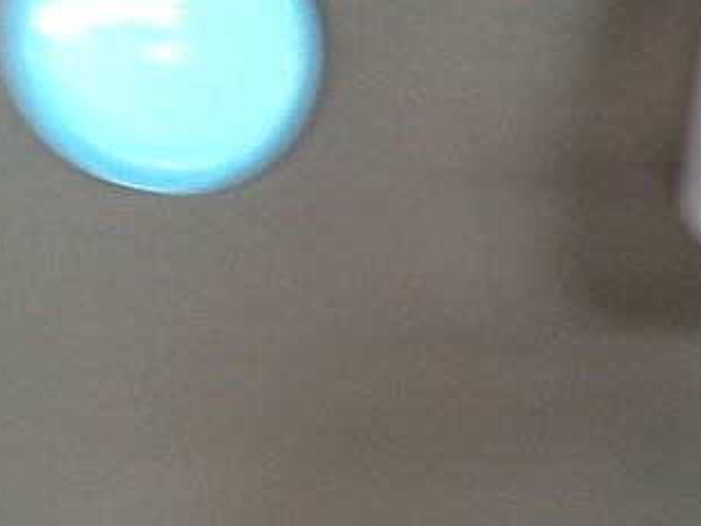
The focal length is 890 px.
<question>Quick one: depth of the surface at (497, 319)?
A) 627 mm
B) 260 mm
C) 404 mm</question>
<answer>A</answer>
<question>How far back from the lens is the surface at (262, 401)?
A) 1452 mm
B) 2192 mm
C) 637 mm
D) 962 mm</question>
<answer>C</answer>
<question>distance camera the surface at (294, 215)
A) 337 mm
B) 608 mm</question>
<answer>B</answer>
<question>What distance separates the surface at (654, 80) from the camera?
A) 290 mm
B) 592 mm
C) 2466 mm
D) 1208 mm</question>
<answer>B</answer>
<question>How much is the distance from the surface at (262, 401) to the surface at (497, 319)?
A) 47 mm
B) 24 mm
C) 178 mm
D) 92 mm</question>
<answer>C</answer>
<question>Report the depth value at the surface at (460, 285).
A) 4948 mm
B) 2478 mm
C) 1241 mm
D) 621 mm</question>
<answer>D</answer>
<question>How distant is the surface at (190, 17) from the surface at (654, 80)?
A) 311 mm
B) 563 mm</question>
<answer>A</answer>
